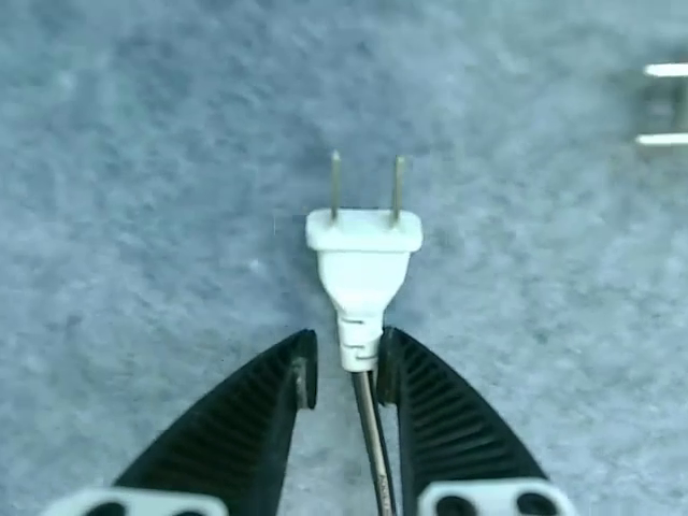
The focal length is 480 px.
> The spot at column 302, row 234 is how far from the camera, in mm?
109 mm.
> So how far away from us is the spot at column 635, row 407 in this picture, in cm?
13 cm.
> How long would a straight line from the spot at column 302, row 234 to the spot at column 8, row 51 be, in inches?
3 in.
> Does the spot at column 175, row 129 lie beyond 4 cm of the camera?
Yep.
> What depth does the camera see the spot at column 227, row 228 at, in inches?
4 in.
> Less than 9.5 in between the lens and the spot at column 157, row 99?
Yep.
